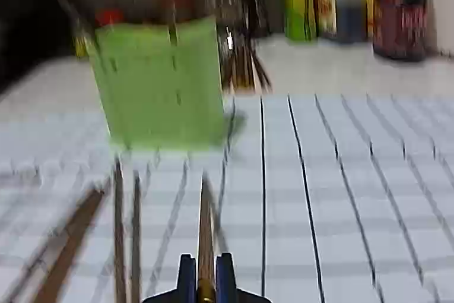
Operator: I'm curious how wide the green perforated holder is.
Robot: 14.2 centimeters.
Operator: How far does the green perforated holder lie from the point of view of this shot?
Robot: 38.0 centimeters.
